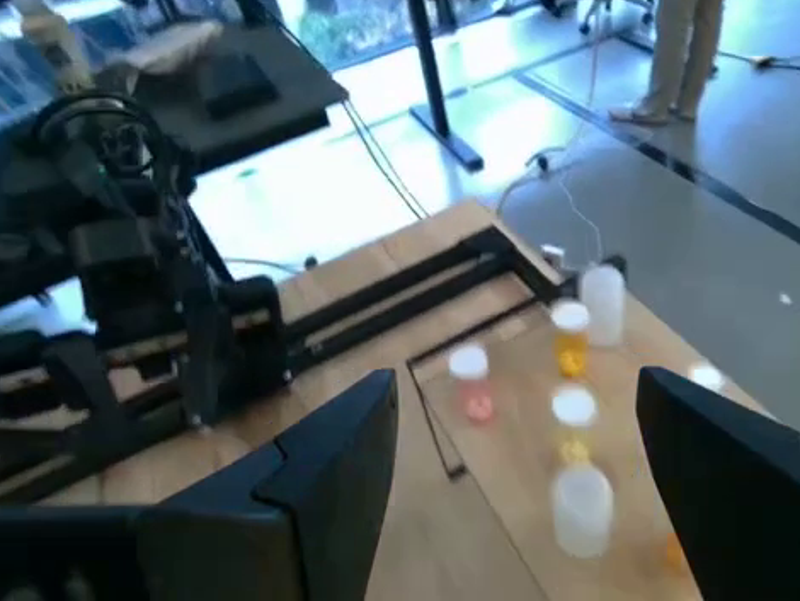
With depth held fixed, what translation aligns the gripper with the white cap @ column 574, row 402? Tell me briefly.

Go 0.050 meters right and 0.122 meters down.

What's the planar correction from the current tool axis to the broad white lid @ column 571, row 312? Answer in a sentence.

It's 0.057 meters right and 0.091 meters down in the gripper's frame.

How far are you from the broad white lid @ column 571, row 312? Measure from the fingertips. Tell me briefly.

About 0.283 meters from the broad white lid @ column 571, row 312.

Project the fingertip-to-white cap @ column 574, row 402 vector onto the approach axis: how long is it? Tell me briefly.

Approx. 0.195 meters.

